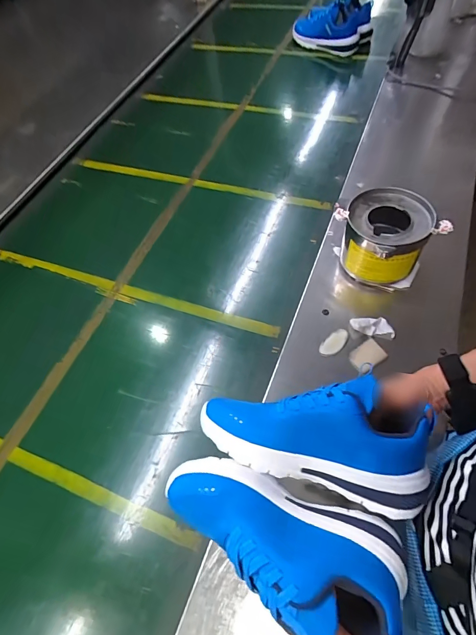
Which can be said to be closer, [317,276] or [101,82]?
[317,276]

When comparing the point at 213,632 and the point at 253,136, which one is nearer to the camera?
the point at 213,632

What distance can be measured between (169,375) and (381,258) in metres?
0.416

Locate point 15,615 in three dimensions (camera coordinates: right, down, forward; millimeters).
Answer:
(-300, 402, 475)

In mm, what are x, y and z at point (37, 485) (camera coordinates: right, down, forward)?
(-317, 265, 557)

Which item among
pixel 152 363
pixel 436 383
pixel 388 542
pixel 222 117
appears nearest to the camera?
pixel 388 542

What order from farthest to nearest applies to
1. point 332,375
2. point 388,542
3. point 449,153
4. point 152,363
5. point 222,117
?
1. point 449,153
2. point 222,117
3. point 152,363
4. point 332,375
5. point 388,542

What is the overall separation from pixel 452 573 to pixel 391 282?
442 mm

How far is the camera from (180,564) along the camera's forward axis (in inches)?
19.15

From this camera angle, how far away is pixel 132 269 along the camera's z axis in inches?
30.07

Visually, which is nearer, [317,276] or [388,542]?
[388,542]

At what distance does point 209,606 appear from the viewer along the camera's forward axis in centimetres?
44.3

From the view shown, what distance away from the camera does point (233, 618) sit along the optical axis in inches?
17.24

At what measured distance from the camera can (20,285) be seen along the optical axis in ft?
2.517

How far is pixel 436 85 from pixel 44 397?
4.171 feet

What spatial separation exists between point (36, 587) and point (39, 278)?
564 millimetres

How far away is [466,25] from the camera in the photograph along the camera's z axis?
1166 millimetres

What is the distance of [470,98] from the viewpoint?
1.023 m

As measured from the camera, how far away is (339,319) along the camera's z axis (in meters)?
0.633

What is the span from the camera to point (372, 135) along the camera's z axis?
120.3 cm

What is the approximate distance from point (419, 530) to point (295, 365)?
279mm

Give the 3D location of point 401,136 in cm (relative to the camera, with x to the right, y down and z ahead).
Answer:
(57.0, -62.8, 122.6)

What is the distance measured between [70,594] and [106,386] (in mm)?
295
